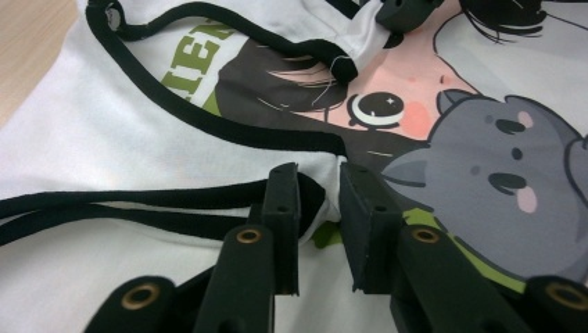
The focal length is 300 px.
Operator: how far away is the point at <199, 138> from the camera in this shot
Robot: 12.4cm from the camera.
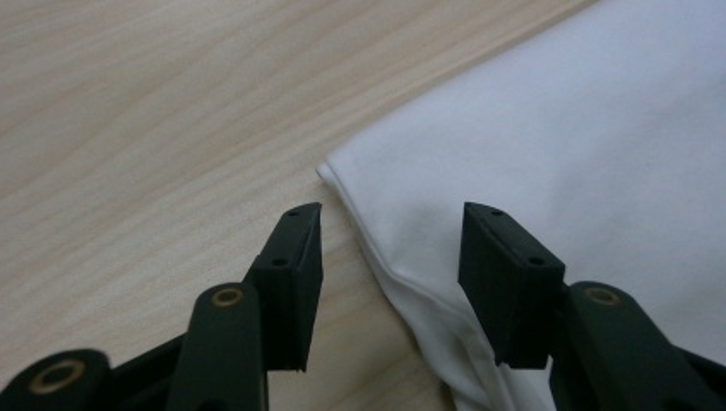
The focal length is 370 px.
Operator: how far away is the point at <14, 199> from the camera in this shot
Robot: 13.5cm from the camera.
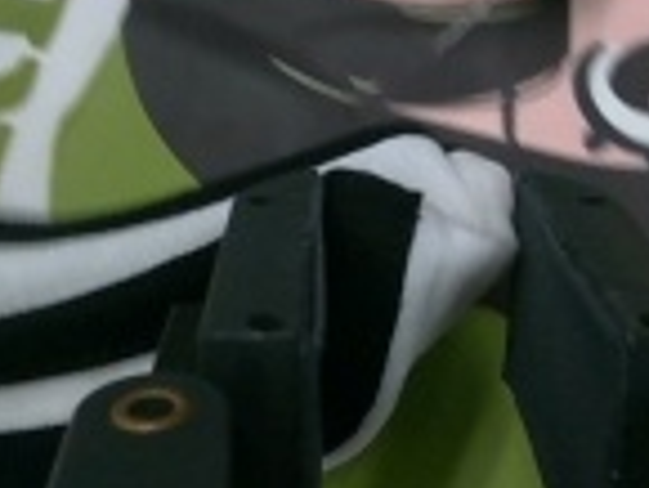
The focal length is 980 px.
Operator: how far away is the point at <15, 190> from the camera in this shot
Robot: 13.5cm from the camera.
